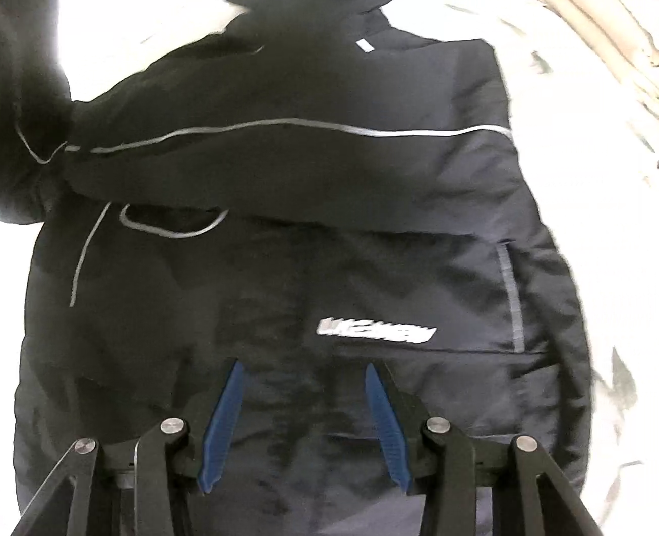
1. Locate a white printed logo and estimate the distance from the camera (centimetres).
(375, 332), 20.0 centimeters
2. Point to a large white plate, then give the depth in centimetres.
The camera can't see the large white plate from here.
3. how far the spot at pixel (49, 214) from the spot at pixel (321, 66)
Reply in plain English.
It comes to 35.9 centimeters.
4. Could you estimate how far the spot at pixel (60, 437) is from the camera? Reply in plain English.
Its depth is about 17.0 centimeters.
